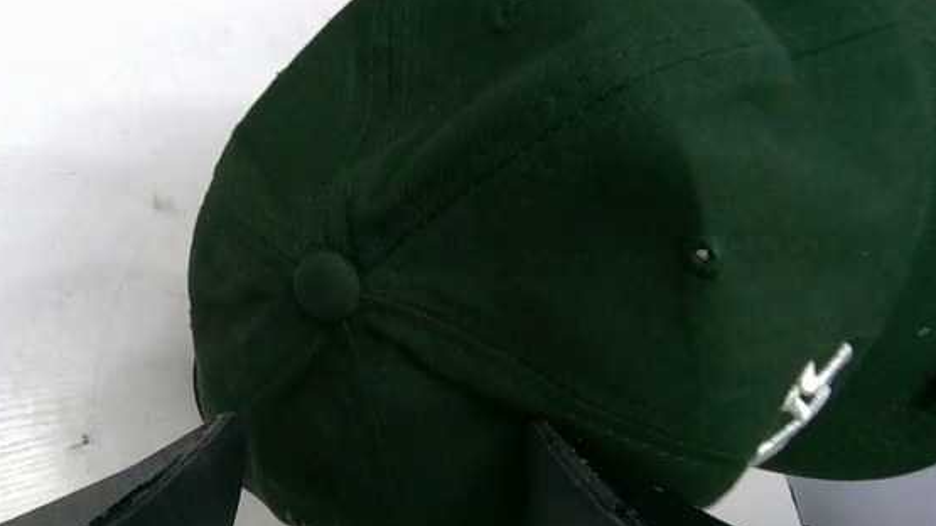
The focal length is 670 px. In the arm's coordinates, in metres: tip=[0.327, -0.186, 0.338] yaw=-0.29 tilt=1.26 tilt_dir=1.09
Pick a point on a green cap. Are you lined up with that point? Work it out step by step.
Green cap: pixel (599, 187)
Going straight down, the gripper lands at: (387, 427)
Error right in the image ≈ 0.014 m
Error up in the image ≈ 0.037 m
Image right, in the arm's axes = (cos(yaw), sin(yaw)) = (cos(-0.29), sin(-0.29)) = (0.958, -0.286)
Image up, in the arm's axes = (-sin(yaw), cos(yaw)) = (0.286, 0.958)
Move = error right · image right + error up · image up = 0.014 · (0.958, -0.286) + 0.037 · (0.286, 0.958) = (0.024, 0.031) m
Goal = tip + move = (0.327, -0.186) + (0.024, 0.031) = (0.351, -0.155) m
Length of the move = √(0.024² + 0.031²) = 0.039 m
Lined up (within 0.02 m)? 0.039 ≥ 0.02, so no
